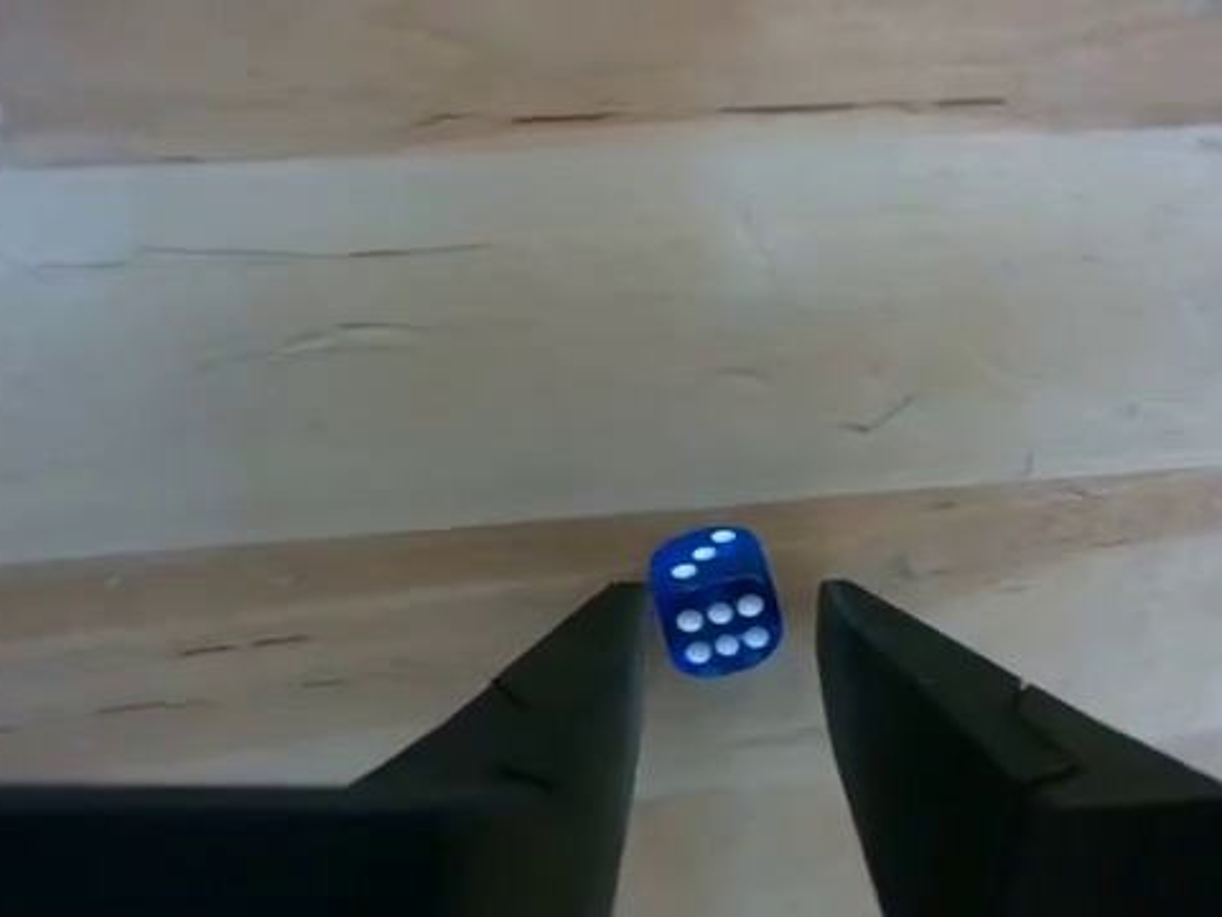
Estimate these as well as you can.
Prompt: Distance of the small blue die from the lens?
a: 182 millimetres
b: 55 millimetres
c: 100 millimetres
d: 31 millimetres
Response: c

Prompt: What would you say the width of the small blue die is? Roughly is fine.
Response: 14 millimetres

